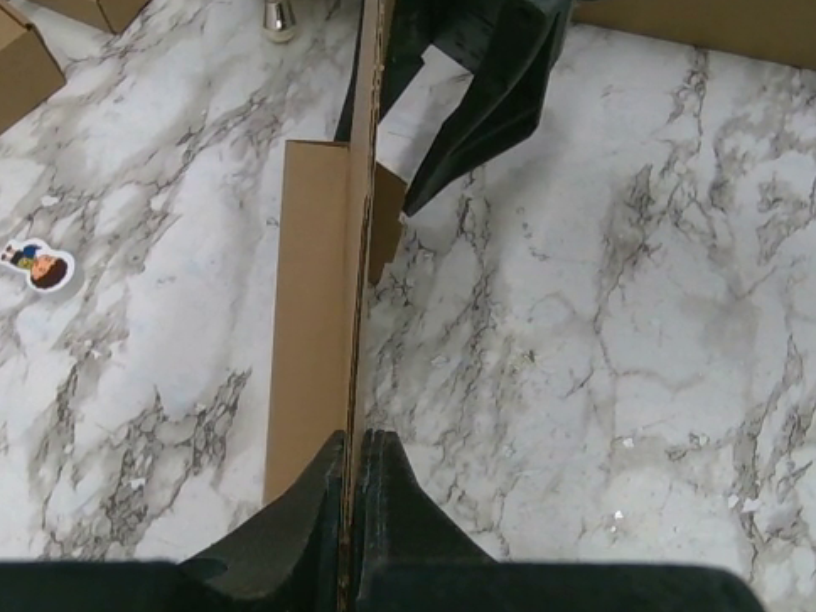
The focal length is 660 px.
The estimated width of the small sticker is 26 mm.
